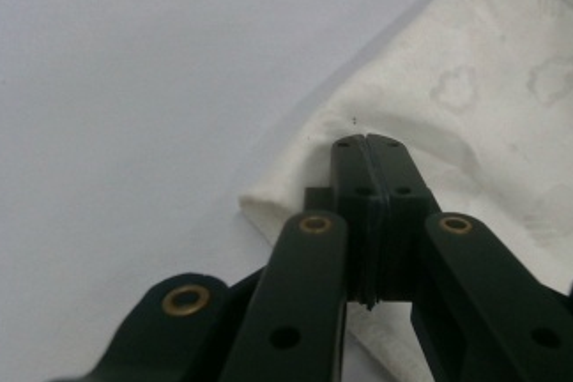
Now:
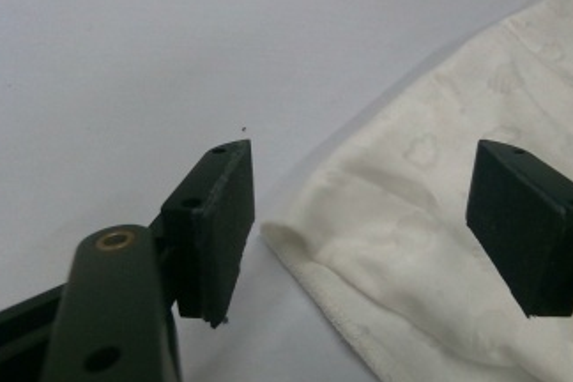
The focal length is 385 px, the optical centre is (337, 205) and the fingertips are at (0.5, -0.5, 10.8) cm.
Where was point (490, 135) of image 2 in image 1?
[542, 68]
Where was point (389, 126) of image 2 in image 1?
[410, 56]
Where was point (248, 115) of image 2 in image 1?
[225, 58]
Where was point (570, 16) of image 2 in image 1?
out of view
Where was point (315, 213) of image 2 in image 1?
[309, 180]
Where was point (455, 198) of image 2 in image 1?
[501, 152]
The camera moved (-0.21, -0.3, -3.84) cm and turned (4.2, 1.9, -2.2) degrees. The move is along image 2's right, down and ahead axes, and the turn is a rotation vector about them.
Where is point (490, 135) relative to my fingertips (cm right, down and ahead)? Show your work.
Match in image 1: (542, 68)
Lens distortion: small
Without the rotation = (542, 68) rotated by (-4.2, -1.9, 2.2) degrees = (526, 108)
Parallax in x = 526 - 490 = 36 px
Pixels from centre = 526 - 337 = 189 px
Depth = (focal length × move right - pixels from centre × move ahead) / parallax = (385 × (-0.21) - 189 × (-3.84)) / 36 = (-80.85 - (-725.76)) / 36 = 644.91 / 36 = 17.9 cm
Right of the camera = (x - centre x) × depth / focal length = (490 - 337) × 17.9 / 385 = 7.1 cm
Down from the camera = (y - centre y) × depth / focal length = (135 - 205) × 17.9 / 385 = -3.3 cm
From the fingertips = (right, down, depth) - fingertips = (7.1, -3.3, 17.9) - (0.5, -0.5, 10.8) = (6.6, -2.8, 7.1) cm
Between the fingers? no
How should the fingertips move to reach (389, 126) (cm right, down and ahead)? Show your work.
Match in image 1: (410, 56)
Lens distortion: small
Without the rotation = (410, 56) rotated by (-4.2, -1.9, 2.2) degrees = (400, 91)
Parallax in y = 91 - 126 = -35 px
Pixels from centre = 91 - 205 = -114 px
Depth = (focal length × move down - pixels from centre × move ahead) / parallax = (385 × (-0.3) - (-114) × (-3.84)) / (-35) = (-115.5 - 437.76) / (-35) = -553.26 / (-35) = 15.8 cm
Right of the camera = (x - centre x) × depth / focal length = (389 - 337) × 15.8 / 385 = 2.1 cm
Down from the camera = (y - centre y) × depth / focal length = (126 - 205) × 15.8 / 385 = -3.2 cm
From the fingertips = (right, down, depth) - fingertips = (2.1, -3.2, 15.8) - (0.5, -0.5, 10.8) = (1.6, -2.7, 5.0) cm
Between the fingers? no
